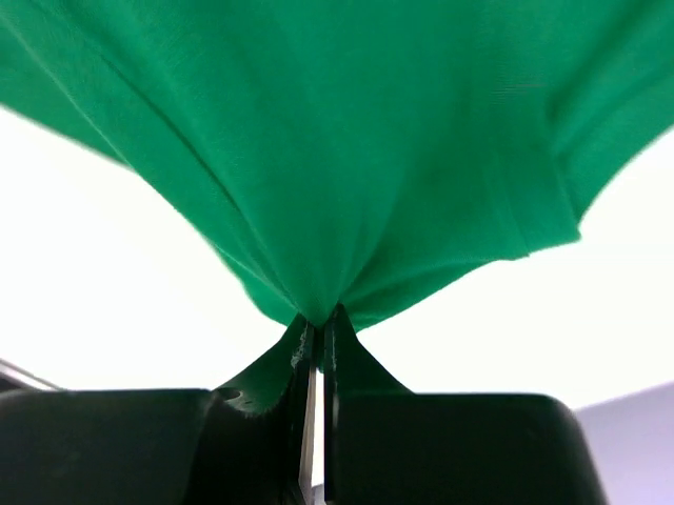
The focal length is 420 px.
**Tell me the distance from the viewpoint to the point at (93, 234). Use mm. No need to be exact. Reply in plain English.**
The distance between the camera and the point at (93, 234) comes out to 204 millimeters.

**If you measured straight from the point at (157, 311) to the point at (71, 233) with a ruler, what would you get? Use mm. No need to be exact. Reply in plain English.**
The point at (71, 233) lies at a distance from the point at (157, 311) of about 63 millimeters.

**Check if the point at (71, 233) is closer to camera than the point at (219, 46).**
Nope.

**Any idea how far the point at (219, 46) is from the point at (354, 359)? Use mm. No need to be exact. Reply in plain English.**
The real-world distance between the point at (219, 46) and the point at (354, 359) is approximately 115 millimeters.

**Is the point at (541, 81) or is the point at (354, 359) the farther one from the camera? Reply in plain English.**
In this photo, of the point at (541, 81) and the point at (354, 359), the more distant one is the point at (541, 81).

**Work out how far the point at (157, 311) is from the camera's viewpoint. Use mm. No need to be exact. Reply in plain English.**
The picture puts the point at (157, 311) at a depth of 240 millimeters.

**Camera-to-point at (618, 339) range? Use mm. No need to be exact. Reply in plain English.**
Along the camera's viewing axis, the point at (618, 339) is 241 millimeters out.

